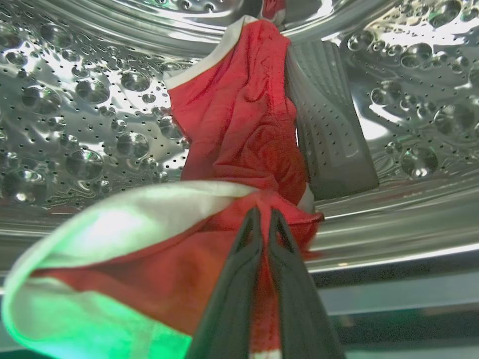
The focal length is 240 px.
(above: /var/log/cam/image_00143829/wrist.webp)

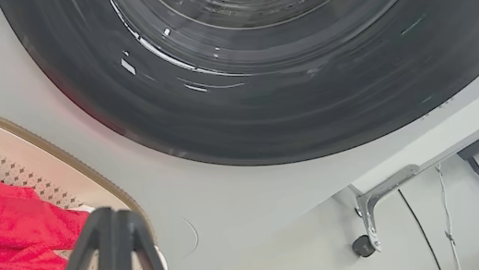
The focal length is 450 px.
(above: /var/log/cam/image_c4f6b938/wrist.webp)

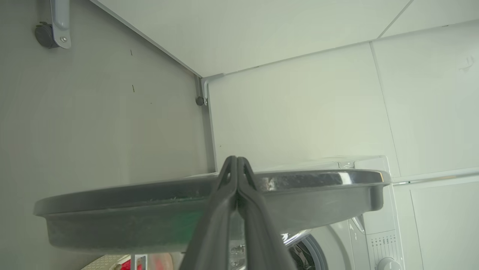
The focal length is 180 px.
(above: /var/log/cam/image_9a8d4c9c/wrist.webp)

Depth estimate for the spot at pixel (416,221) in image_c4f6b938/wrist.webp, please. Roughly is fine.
1.92 m
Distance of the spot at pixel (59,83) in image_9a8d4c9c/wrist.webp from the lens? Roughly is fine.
0.51 m
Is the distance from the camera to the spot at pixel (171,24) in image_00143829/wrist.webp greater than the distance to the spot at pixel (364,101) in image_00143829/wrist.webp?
yes
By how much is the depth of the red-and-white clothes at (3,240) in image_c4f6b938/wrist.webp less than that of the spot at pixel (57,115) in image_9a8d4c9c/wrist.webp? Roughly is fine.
0.08 m
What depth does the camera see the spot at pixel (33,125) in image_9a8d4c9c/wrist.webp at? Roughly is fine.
0.42 m
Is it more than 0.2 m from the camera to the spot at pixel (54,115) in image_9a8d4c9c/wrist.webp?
yes
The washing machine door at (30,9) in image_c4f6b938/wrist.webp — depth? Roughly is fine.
0.40 m
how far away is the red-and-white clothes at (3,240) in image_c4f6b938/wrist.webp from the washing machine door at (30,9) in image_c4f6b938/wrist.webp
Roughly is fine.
0.23 m
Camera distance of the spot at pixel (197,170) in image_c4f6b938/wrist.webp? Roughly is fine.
0.55 m
